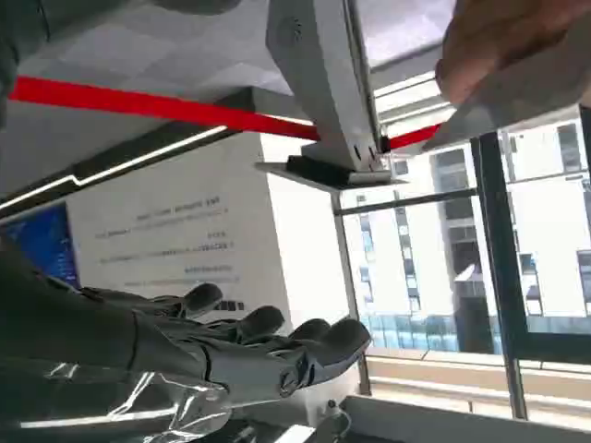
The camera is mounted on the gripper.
Operator: What's the distance to the spot at column 577, row 404 from the camera position?
(1) 1.25 m
(2) 2.94 m
(3) 1.92 m
(4) 0.82 m
Robot: (2) 2.94 m
Operator: From the camera, how far is the spot at column 475, row 190?
(1) 3.20 m
(2) 2.27 m
(3) 1.60 m
(4) 1.13 m
Robot: (1) 3.20 m
Operator: If I'm looking through this camera, how far away is the spot at column 368, row 241?
(1) 6.34 m
(2) 10.84 m
(3) 3.71 m
(4) 2.17 m
Robot: (3) 3.71 m
Operator: Looking at this photo, what's the depth of the spot at column 435, row 230?
(1) 1.12 m
(2) 1.62 m
(3) 2.35 m
(4) 3.41 m
Robot: (4) 3.41 m
Operator: From the camera's point of view, is the spot at column 452, row 219 more than 2 m away?
(1) Yes
(2) No
Robot: (1) Yes
Operator: The spot at column 435, row 230 to the spot at column 452, row 219, how far?
(1) 0.57 m
(2) 0.08 m
(3) 0.30 m
(4) 0.16 m
Robot: (4) 0.16 m
Operator: Find the distance between the spot at column 422, row 62 and the camera.
(1) 4.99 m
(2) 3.04 m
(3) 1.86 m
(4) 8.18 m
Robot: (2) 3.04 m
